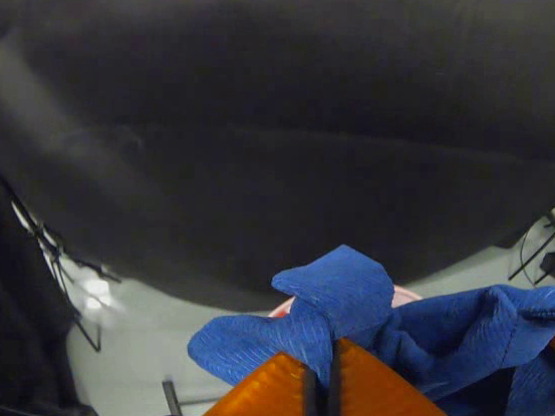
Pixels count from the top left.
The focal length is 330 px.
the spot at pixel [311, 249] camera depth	67.2 cm
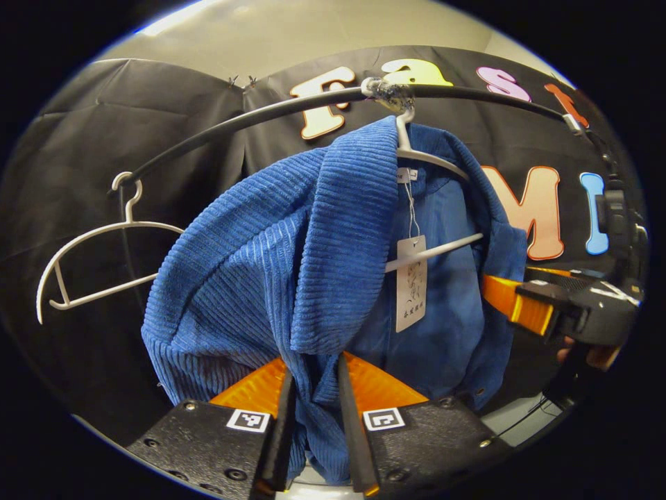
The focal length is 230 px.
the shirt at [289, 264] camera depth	10.3 cm
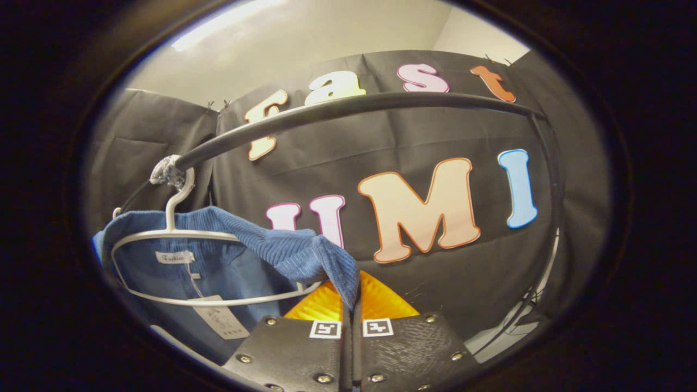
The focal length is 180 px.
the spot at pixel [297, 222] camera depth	57.7 cm
